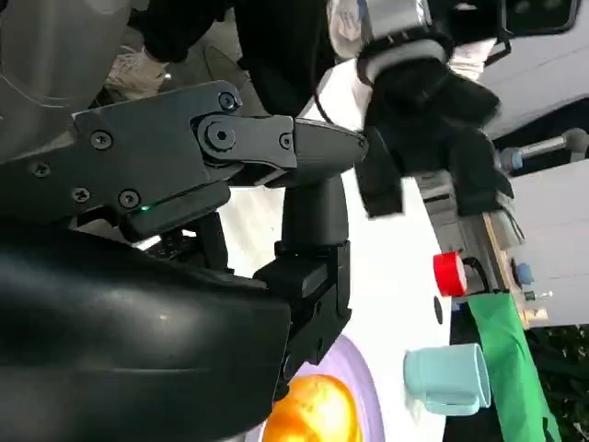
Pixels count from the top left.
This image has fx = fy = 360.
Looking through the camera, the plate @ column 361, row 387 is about 13.9 inches away.
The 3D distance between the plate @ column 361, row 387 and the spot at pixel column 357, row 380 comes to 0.3 inches.
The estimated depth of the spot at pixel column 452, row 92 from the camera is 8.4 inches.
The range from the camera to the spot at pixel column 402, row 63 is 9.1 inches.
